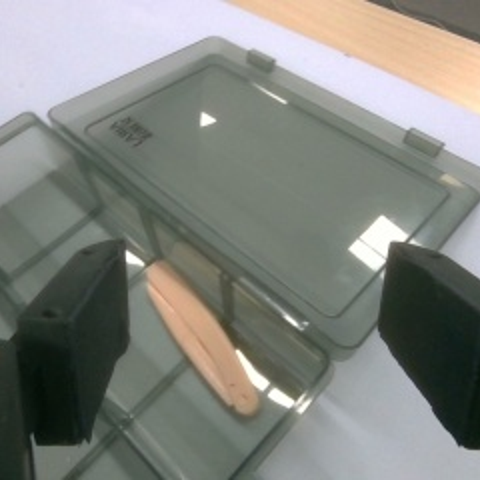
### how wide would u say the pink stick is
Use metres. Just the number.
0.019

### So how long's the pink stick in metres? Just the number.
0.082

